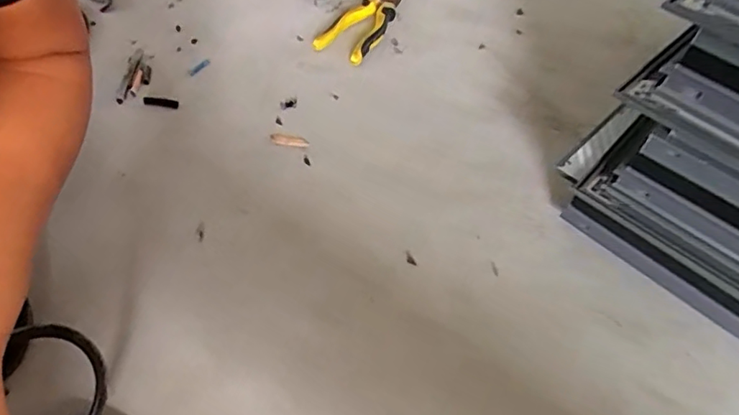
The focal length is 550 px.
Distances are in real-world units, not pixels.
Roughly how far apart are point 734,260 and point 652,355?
10.1cm

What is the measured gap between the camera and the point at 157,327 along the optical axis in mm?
457

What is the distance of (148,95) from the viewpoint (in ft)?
2.032

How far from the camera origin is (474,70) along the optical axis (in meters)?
0.726

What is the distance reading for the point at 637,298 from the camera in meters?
0.524

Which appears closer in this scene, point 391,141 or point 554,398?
point 554,398

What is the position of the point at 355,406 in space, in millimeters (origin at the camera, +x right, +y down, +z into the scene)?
(-12, 154, 442)

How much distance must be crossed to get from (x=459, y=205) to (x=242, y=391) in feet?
0.918

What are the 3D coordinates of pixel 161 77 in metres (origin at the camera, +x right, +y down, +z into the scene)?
(-0.252, -0.158, 0.636)

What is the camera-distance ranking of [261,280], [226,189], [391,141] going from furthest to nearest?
[391,141]
[226,189]
[261,280]

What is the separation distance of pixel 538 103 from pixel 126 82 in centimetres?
49.3

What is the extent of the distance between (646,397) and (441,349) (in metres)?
0.162

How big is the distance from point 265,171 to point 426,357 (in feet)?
0.825

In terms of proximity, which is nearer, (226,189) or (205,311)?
(205,311)

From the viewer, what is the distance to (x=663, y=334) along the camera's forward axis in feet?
1.661

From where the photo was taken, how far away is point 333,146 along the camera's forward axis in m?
0.602

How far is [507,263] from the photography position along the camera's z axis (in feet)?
1.760

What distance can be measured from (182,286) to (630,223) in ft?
1.289

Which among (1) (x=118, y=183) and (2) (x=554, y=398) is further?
(1) (x=118, y=183)

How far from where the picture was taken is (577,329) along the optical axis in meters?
0.499

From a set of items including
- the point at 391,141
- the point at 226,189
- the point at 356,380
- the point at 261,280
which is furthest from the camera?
the point at 391,141

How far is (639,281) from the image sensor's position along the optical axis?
53.2 cm

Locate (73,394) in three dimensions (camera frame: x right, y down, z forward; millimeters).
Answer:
(-228, 144, 412)
